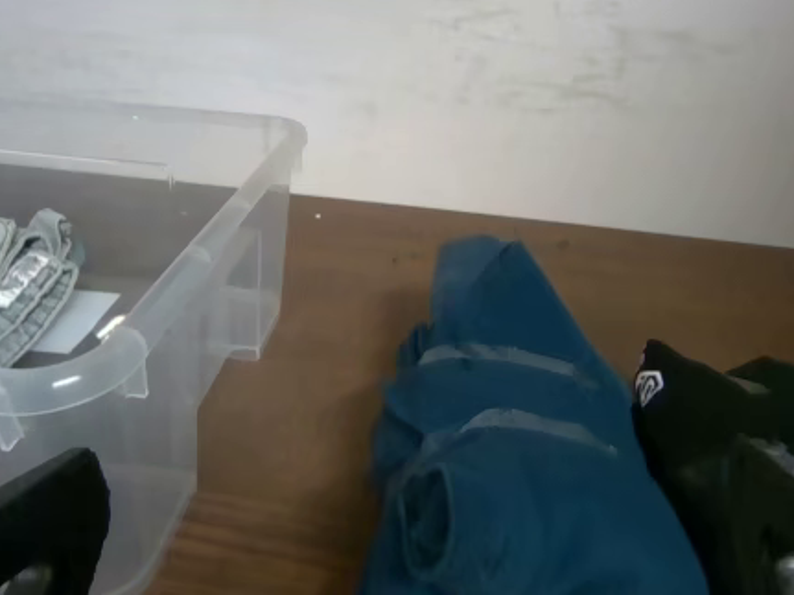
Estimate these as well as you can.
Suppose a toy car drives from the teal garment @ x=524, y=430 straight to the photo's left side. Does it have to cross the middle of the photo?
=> yes
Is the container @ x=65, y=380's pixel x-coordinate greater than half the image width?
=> no
